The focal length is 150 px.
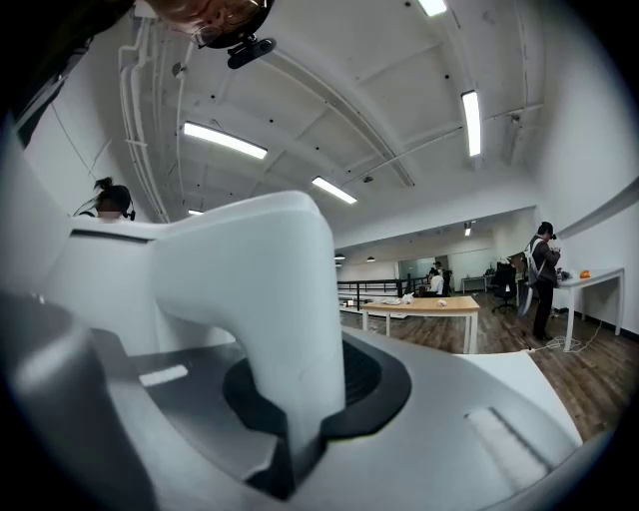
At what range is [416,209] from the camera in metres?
3.214

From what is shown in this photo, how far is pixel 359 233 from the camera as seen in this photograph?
14.201 ft

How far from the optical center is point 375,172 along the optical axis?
308.1 centimetres

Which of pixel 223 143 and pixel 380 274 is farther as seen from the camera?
pixel 380 274

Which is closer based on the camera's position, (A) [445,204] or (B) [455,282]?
(A) [445,204]

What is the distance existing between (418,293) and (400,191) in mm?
3150

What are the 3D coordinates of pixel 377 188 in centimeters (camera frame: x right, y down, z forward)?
(146.4, -169.8, 369.4)

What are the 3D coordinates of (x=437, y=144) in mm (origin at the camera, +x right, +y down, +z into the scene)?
(2111, -1980, 1997)

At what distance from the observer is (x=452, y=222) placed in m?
2.605

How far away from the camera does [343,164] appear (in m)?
2.987

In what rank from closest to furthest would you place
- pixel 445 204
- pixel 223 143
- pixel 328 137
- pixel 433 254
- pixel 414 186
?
pixel 223 143 → pixel 328 137 → pixel 445 204 → pixel 414 186 → pixel 433 254

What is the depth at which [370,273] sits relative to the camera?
5086mm

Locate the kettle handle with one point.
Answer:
[269, 289]

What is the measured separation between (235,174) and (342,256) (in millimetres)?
4133

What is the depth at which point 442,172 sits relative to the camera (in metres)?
2.704

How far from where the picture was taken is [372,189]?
374.5cm

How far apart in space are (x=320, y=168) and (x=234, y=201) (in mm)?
3185

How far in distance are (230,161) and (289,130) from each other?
1.585 metres
